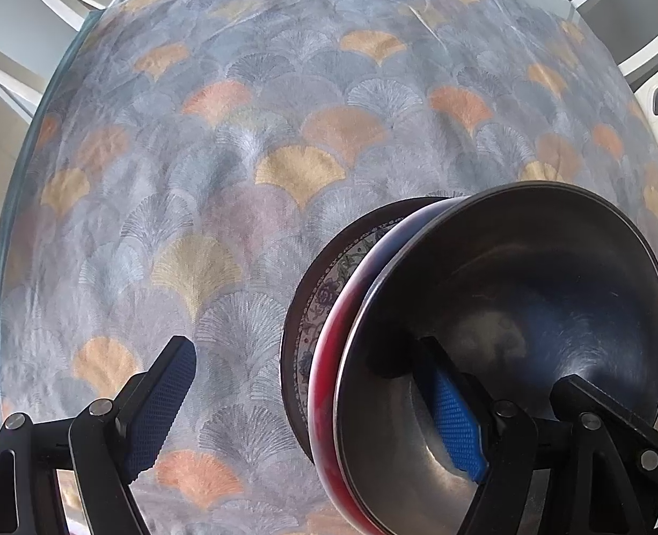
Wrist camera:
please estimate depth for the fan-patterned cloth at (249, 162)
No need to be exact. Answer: 7in.
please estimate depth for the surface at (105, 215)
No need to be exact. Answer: 7in.
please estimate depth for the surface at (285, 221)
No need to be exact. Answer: 7in.
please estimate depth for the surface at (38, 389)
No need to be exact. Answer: 6in.
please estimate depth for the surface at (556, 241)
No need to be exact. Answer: 4in.
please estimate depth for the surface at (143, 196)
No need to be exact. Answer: 7in.
